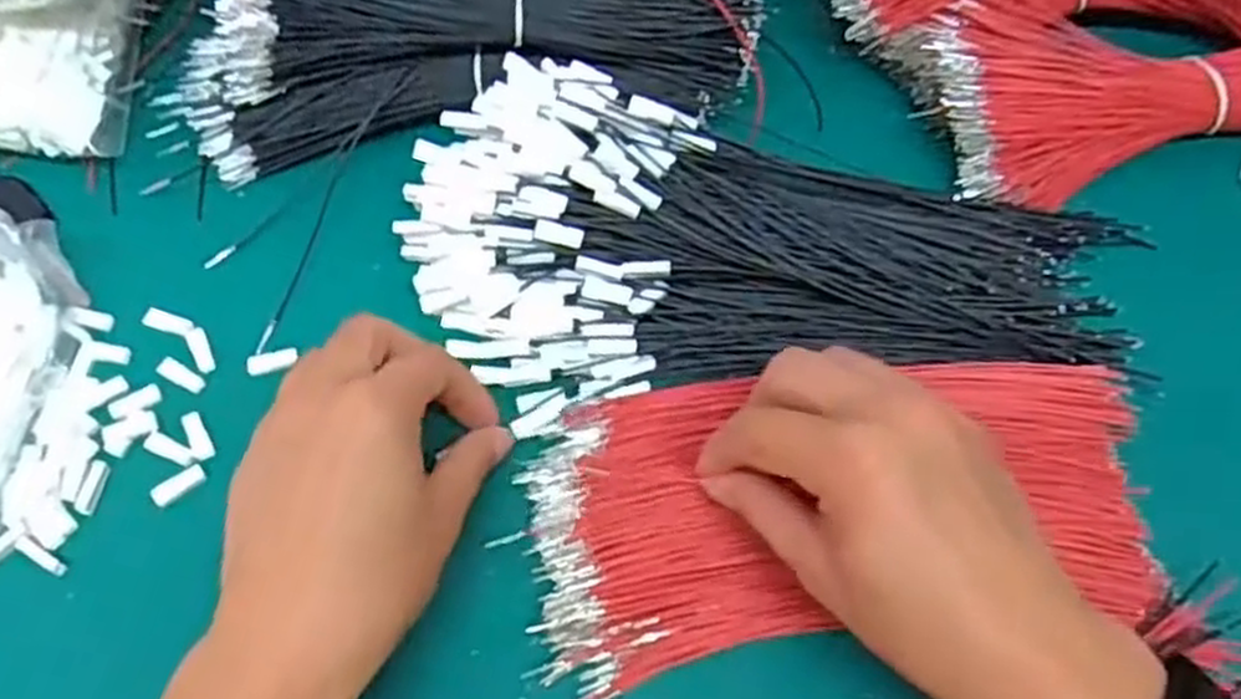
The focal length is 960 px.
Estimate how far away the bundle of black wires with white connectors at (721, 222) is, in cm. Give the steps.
Endpoints: (415, 151), (1125, 362)
Physical size ≈ 29.6 cm
Size in pixels = √((1125 - 415)² + (362 - 151)²) = 741 px
Distance = focal length × physical size / size in pixels = 960 × 29.6 / 741 = 38.3 cm
